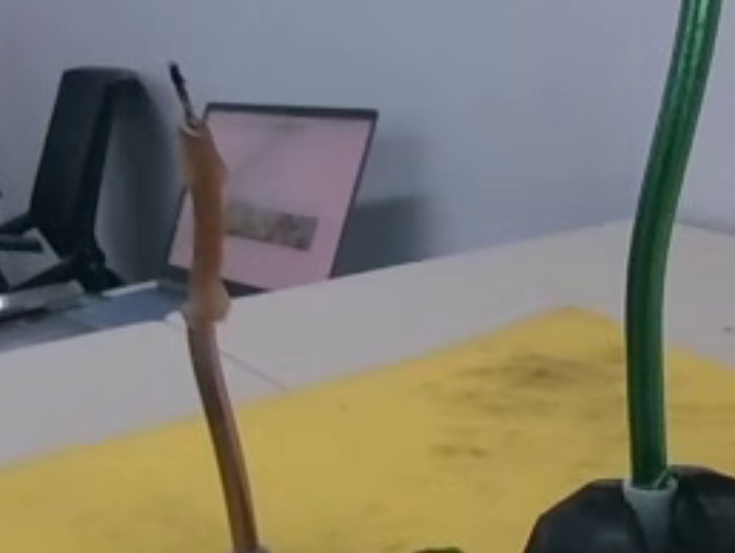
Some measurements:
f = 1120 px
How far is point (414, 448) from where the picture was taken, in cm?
41.2
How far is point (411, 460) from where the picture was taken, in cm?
39.9
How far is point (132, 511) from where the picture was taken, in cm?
37.7
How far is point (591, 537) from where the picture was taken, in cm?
7.8
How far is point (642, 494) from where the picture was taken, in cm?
8.7
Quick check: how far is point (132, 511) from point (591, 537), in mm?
319
